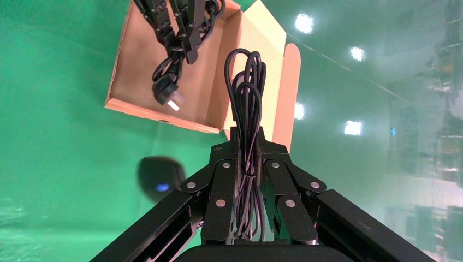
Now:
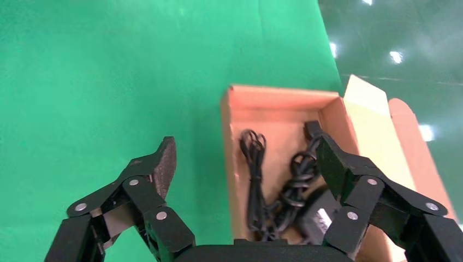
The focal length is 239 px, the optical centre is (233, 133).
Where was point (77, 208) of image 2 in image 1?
on the gripper
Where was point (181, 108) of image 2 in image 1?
out of view
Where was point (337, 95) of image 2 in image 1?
[239, 8]
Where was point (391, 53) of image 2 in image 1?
hidden
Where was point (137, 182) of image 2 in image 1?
on the gripper
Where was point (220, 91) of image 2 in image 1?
out of view
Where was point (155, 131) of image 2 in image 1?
out of view
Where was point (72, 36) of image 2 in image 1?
out of view
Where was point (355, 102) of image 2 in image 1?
[252, 22]
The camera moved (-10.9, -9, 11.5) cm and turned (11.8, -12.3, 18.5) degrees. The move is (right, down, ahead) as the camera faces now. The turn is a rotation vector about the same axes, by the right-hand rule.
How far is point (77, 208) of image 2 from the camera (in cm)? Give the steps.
In image 1: it moves with the camera, so can't triangulate
Estimated depth ≈ 9.0 cm
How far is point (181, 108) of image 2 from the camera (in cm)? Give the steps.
In image 1: out of view, so can't triangulate
Estimated depth ≈ 32.5 cm
